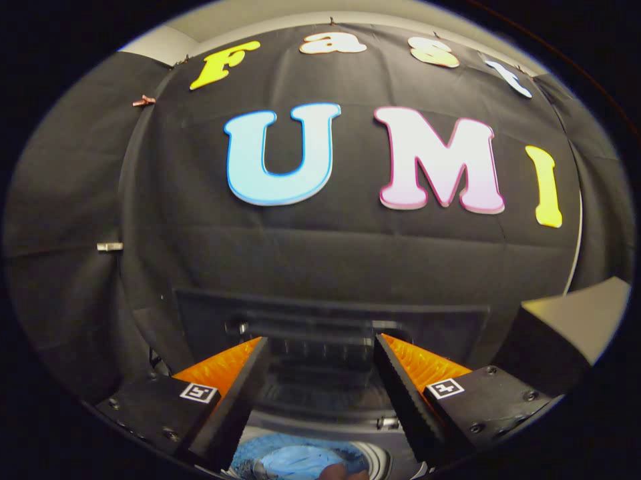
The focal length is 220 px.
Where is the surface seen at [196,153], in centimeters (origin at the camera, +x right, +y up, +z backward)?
(-36.5, 29.7, -52.5)

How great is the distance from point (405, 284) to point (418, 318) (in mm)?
340

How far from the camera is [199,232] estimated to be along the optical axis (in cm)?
54.3

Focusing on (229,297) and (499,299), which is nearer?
(229,297)

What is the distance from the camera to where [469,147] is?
1.405 feet

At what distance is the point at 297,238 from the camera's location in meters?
0.511

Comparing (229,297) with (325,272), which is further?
(325,272)

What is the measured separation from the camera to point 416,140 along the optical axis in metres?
0.452

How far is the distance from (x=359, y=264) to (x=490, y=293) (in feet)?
1.287

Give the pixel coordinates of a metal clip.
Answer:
(109, 247)

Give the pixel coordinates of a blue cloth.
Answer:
(296,460)

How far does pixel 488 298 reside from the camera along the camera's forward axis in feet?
1.485

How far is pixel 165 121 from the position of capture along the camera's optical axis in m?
0.536

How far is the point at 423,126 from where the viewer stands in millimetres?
444

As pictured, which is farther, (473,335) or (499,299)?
(499,299)

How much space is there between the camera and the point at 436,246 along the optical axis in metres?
0.472

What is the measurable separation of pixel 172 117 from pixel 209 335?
32.93 inches

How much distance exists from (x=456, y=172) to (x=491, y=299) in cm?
40.5

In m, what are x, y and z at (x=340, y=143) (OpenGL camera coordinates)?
(0.048, 0.269, -0.479)
